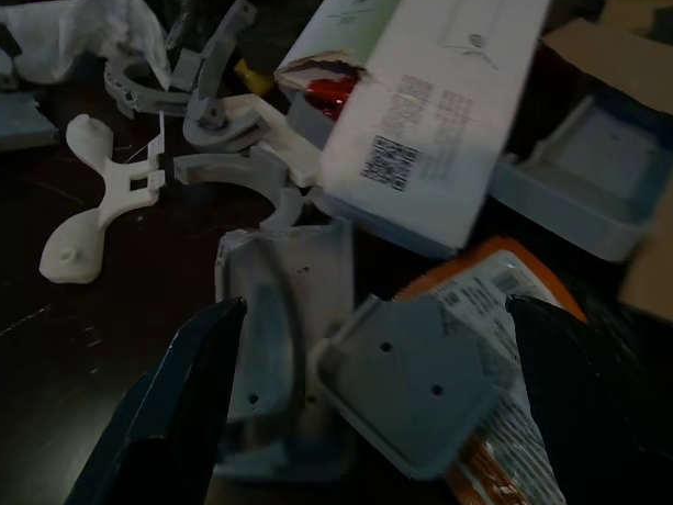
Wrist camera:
- How far away does the point at (194, 108) sit from the point where this was shot in cm? Leave out the unit.
= 20.3
- Estimate how far from the lens the point at (199, 181) is. Give it in cm. Leave out the unit.
= 19.3
- What's the 3D distance the point at (194, 108) to the point at (442, 292) in cm? Leave out the unit.
= 14.1
- Please report the distance between the lens and the point at (254, 23). Give it in cm. Leave out the unit.
= 22.5
